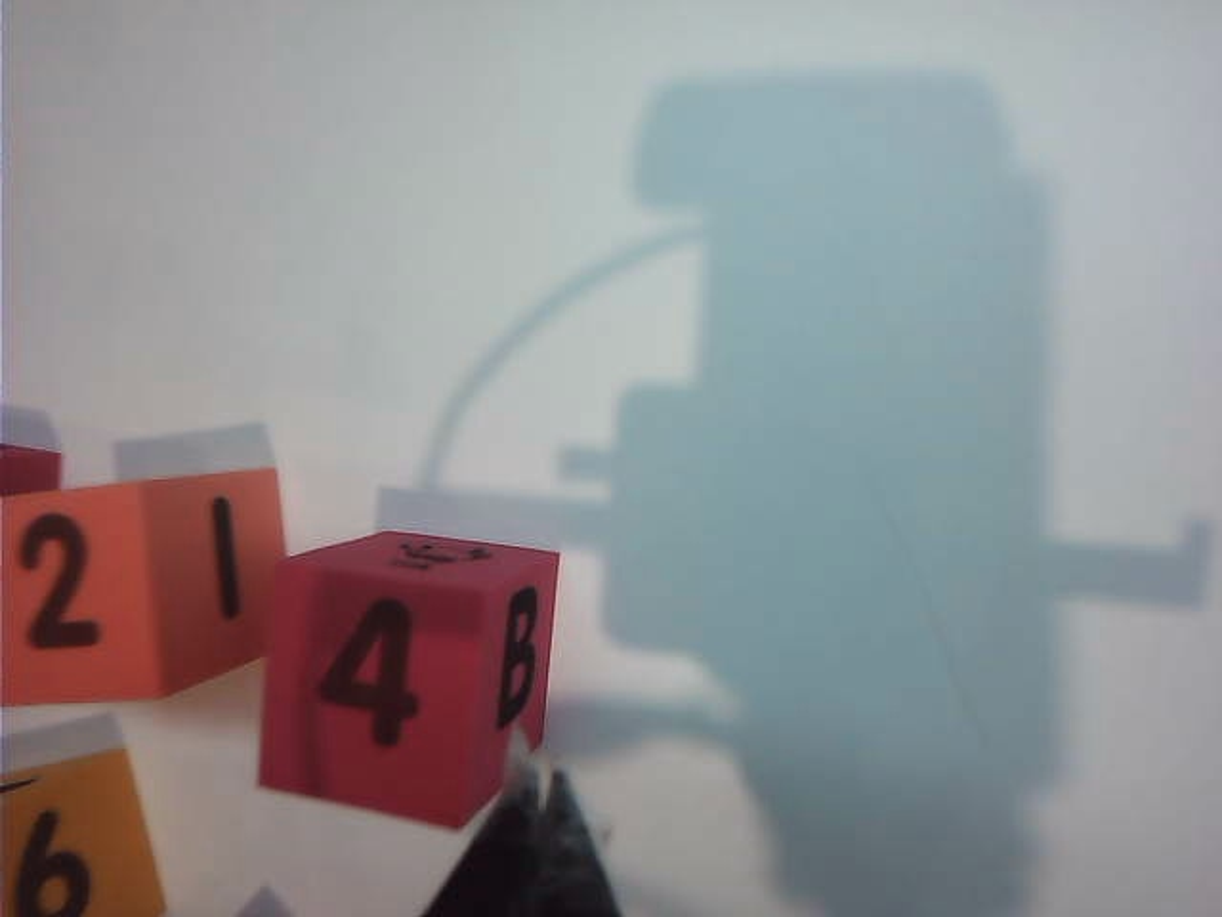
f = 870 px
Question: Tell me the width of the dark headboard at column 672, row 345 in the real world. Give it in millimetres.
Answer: This image doesn't seem to have a dark headboard in it.

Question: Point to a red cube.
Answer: column 407, row 673

